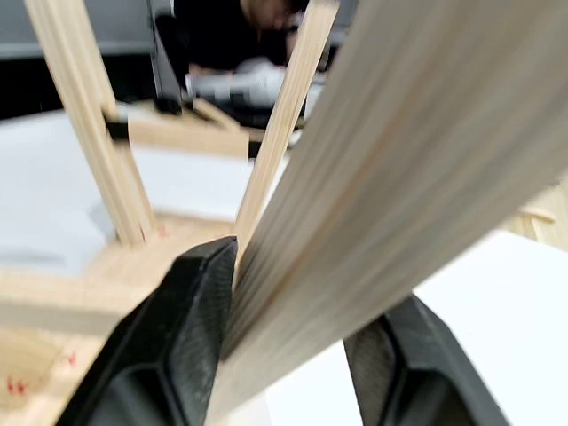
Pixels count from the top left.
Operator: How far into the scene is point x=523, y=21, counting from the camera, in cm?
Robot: Roughly 3.3 centimeters.
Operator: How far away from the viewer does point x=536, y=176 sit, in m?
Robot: Roughly 0.038 meters.
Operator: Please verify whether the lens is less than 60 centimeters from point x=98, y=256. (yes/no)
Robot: Yes.
